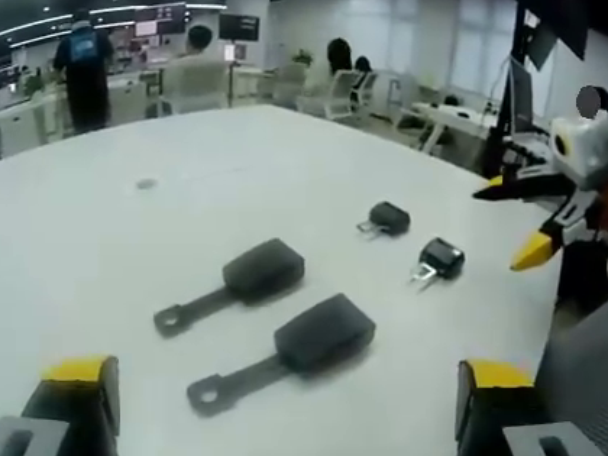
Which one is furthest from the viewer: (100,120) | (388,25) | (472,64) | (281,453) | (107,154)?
(388,25)

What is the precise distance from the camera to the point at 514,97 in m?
0.685

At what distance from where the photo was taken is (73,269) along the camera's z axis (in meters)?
0.271

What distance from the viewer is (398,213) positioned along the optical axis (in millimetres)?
419

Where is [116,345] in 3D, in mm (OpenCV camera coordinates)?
(-155, 101, 210)

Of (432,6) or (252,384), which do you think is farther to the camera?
(432,6)

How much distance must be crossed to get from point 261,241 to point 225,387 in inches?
7.75

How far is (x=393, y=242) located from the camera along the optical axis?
1.296ft

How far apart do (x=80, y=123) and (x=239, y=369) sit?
230.5 centimetres

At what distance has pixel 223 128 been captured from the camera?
805mm

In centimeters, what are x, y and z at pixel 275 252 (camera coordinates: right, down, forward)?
(-2.8, 2.5, 30.8)

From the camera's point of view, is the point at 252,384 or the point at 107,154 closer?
the point at 252,384

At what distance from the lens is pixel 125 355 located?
204 mm

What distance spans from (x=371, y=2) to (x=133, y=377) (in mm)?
6274

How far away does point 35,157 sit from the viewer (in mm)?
572

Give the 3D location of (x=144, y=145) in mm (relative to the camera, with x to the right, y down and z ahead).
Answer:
(-387, -199, 652)

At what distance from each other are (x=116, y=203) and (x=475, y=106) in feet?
16.686

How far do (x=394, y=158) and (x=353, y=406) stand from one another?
621 millimetres

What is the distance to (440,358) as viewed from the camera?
24.1cm

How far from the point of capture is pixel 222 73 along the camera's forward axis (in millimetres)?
2200

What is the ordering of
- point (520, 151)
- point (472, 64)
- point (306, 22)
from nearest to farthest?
1. point (520, 151)
2. point (472, 64)
3. point (306, 22)

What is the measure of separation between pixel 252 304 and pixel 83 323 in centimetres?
16.4

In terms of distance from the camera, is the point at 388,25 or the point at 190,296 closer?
the point at 190,296
